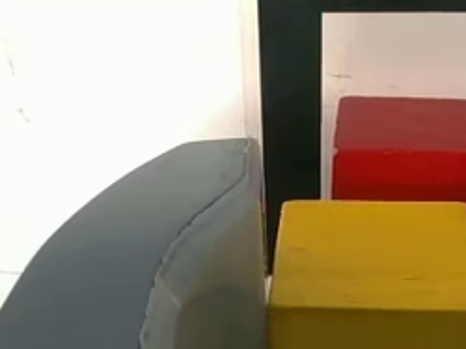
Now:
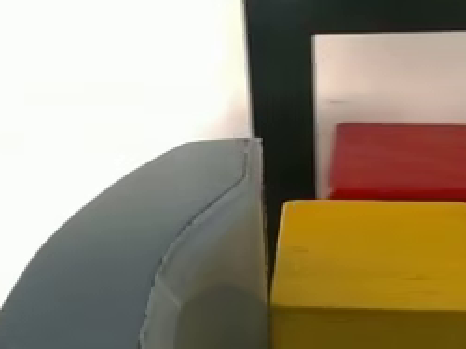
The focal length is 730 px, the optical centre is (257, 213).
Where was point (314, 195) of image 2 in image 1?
[318, 172]
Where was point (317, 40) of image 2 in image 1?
[325, 17]
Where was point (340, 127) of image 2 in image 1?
[344, 101]
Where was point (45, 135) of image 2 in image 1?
[65, 103]
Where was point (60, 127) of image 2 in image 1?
[79, 97]
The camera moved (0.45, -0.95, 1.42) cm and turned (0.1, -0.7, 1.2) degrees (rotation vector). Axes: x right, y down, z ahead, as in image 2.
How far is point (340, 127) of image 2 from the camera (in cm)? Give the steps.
Match in image 1: (344, 101)
Lens distortion: small
Corrected for the turn = (344, 101) rotated by (-0.1, 0.7, -1.2) degrees = (351, 100)
Shift in y = 100 - 127 = -27 px
Pixels from centre = 100 - 213 = -113 px
Depth = (focal length * move down - pixels from centre * move ahead) / shift = (730 * (-0.95) - (-113) * 1.42) / (-27) = (-693.5 - (-160.46)) / (-27) = -533.04 / (-27) = 19.7 cm
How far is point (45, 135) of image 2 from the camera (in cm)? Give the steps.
Match in image 1: (65, 103)
Lens distortion: small
Corrected for the turn = (65, 103) rotated by (-0.1, 0.7, -1.2) degrees = (72, 109)
Shift in x = 72 - 45 = 27 px
Pixels from centre = 72 - 257 = -185 px
Depth = (focal length * move right - pixels from centre * move ahead) / shift = (730 * 0.45 - (-185) * 1.42) / 27 = (328.5 - (-262.7)) / 27 = 591.2 / 27 = 21.9 cm
